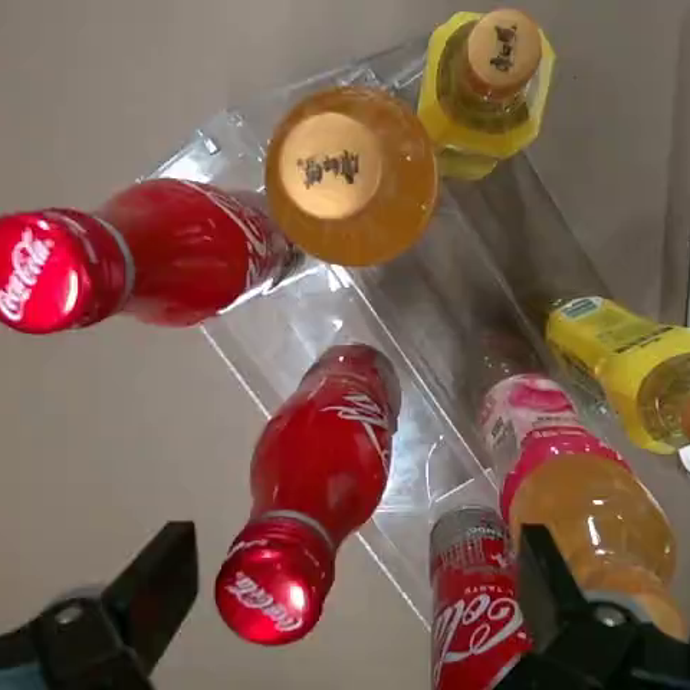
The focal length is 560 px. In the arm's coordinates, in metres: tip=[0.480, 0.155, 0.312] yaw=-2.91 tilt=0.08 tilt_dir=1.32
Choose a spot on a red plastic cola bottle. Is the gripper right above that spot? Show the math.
Red plastic cola bottle: pixel (318, 466)
Going straight down, the gripper lands at: (370, 485)
Gap right in the image ≈ -0.016 m
Gap up in the image ≈ 0.010 m
Image right, in the arm's axes = (cos(yaw), sin(yaw)) = (cos(-2.91), sin(-2.91)) = (-0.973, -0.230)
Image up, in the arm's axes = (-sin(yaw), cos(yaw)) = (0.230, -0.973)
Move = gap right * image right + gap up * image up = -0.016 * (-0.973, -0.230) + 0.010 * (0.230, -0.973) = (0.018, -0.006) m
New position = tip + move = (0.480, 0.155) + (0.018, -0.006) = (0.498, 0.149) m
Length of the move = sqrt(0.018^2 + (-0.006)^2) = 0.019 m
Lined up (within 0.02 m)? 0.019 < 0.02, so yes
